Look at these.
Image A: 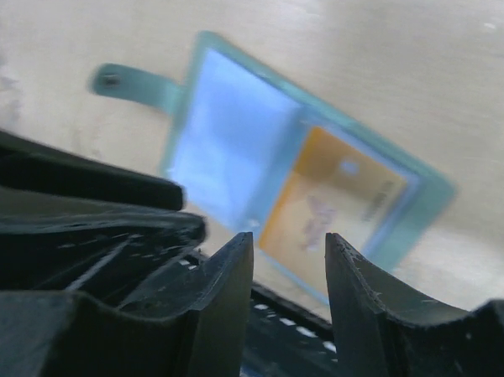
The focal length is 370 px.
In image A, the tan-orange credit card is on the right.
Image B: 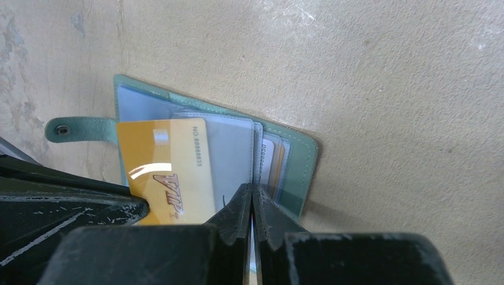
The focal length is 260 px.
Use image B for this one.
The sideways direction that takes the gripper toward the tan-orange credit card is left.
